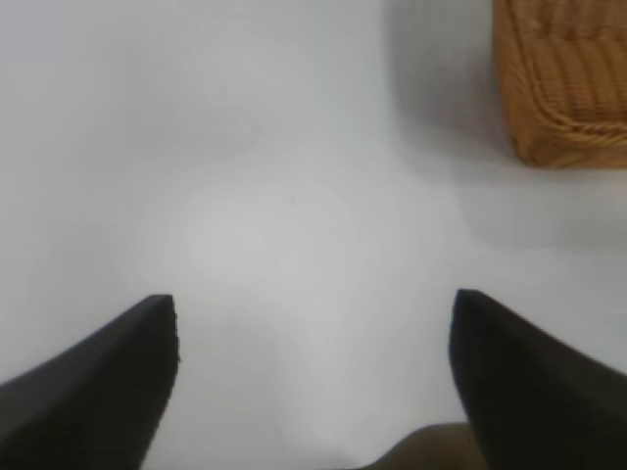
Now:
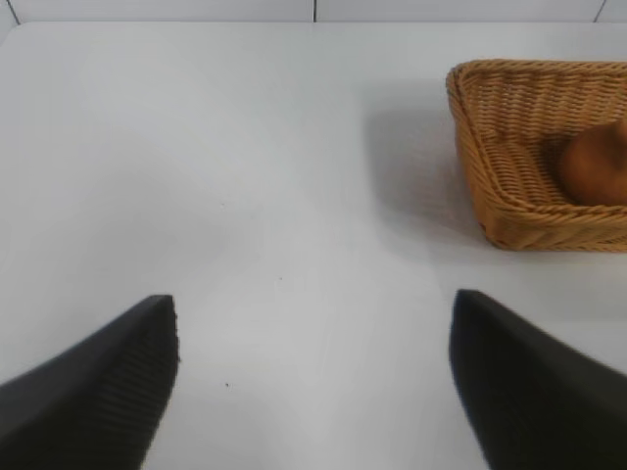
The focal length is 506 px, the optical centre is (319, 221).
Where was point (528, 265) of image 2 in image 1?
[560, 186]
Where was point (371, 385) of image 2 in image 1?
[381, 314]
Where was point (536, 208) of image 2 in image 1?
[582, 126]
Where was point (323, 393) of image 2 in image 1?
[330, 321]
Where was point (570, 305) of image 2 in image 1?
[602, 232]
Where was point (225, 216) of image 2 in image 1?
[226, 123]
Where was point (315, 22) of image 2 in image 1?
out of view
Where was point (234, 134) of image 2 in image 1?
[235, 22]
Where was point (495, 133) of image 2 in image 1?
[538, 25]
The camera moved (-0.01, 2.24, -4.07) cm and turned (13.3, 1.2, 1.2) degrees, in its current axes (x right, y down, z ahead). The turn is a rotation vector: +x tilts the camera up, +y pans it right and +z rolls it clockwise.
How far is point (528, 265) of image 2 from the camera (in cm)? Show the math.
In image 1: (560, 186)
Lens distortion: small
Without the rotation = (560, 186) rotated by (-13.3, -1.2, -1.2) degrees = (550, 299)
Shift in y = 299 - 265 = 34 px
Pixels from centre = 299 - 221 = 78 px
Depth = (focal length * move down - pixels from centre * move ahead) / shift = (506 * 2.24 - 78 * (-4.07)) / 34 = (1133.44 - (-317.46)) / 34 = 1450.9 / 34 = 42.7 cm
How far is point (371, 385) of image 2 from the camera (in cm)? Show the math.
In image 1: (381, 314)
Lens distortion: small
Without the rotation = (381, 314) rotated by (-13.3, -1.2, -1.2) degrees = (378, 441)
Shift in y = 441 - 385 = 56 px
Pixels from centre = 441 - 221 = 220 px
Depth = (focal length * move down - pixels from centre * move ahead) / shift = (506 * 2.24 - 220 * (-4.07)) / 56 = (1133.44 - (-895.4)) / 56 = 2028.84 / 56 = 36.2 cm
